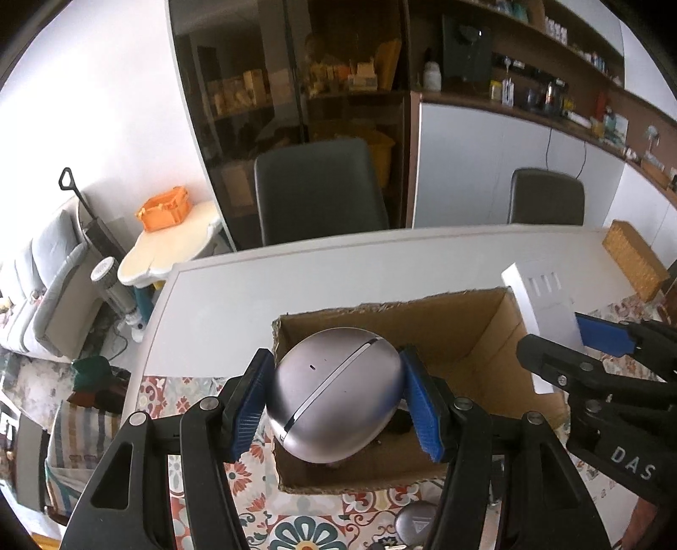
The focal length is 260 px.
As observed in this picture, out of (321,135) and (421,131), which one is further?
(321,135)

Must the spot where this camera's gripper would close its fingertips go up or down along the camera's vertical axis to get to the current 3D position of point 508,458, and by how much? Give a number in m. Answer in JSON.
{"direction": "down", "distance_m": 0.020}

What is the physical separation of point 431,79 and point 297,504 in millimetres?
1341

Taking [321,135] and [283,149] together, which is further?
[321,135]

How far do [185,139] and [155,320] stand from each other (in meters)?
1.150

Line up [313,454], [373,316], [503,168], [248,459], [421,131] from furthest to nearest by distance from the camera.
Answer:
[503,168] > [421,131] > [248,459] > [373,316] > [313,454]

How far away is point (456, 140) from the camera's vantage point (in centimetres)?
78.2

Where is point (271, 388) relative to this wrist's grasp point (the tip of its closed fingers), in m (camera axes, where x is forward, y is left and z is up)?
(-0.028, 0.027, -0.008)

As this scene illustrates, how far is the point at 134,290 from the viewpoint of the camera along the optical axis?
1063 millimetres

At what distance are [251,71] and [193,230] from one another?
0.790 meters

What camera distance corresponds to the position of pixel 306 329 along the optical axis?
0.231m

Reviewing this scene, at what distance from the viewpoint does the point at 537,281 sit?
4.27 inches

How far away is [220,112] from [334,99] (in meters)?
0.456

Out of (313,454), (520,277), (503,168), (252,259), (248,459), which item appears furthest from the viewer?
(503,168)

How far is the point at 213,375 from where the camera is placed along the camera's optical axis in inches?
13.87

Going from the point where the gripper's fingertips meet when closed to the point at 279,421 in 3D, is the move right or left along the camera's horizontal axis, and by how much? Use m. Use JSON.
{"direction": "left", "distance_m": 0.022}

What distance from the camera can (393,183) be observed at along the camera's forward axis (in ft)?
3.648

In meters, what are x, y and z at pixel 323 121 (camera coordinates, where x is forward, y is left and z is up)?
(0.894, 0.050, 0.668)

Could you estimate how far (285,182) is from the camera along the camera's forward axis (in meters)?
0.741

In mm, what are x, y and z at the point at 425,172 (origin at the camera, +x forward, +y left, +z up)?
(883, -343, 440)

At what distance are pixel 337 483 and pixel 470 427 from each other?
253 millimetres

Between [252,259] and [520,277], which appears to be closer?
[520,277]

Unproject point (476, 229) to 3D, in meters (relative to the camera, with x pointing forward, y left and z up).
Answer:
(0.539, -0.332, 0.138)

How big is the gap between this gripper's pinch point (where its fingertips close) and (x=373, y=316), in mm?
102

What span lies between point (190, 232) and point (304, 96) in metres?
0.821

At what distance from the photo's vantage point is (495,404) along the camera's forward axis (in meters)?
0.252

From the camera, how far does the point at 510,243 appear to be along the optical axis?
498mm
